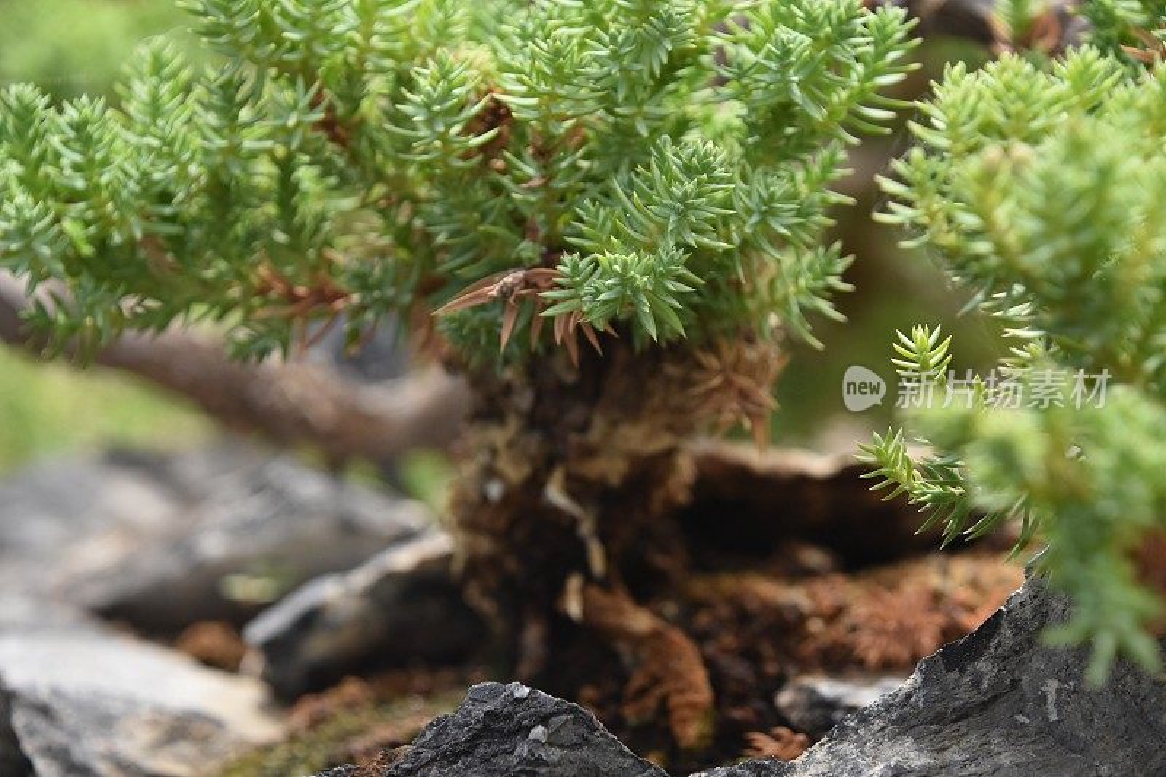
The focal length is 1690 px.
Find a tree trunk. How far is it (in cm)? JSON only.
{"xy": [589, 510], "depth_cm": 25.2}
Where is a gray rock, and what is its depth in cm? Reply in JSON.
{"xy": [366, 620], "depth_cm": 28.8}
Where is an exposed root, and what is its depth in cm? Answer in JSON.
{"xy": [655, 665], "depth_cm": 24.8}
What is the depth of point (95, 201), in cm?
21.5
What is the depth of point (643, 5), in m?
0.200
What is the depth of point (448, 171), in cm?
21.2
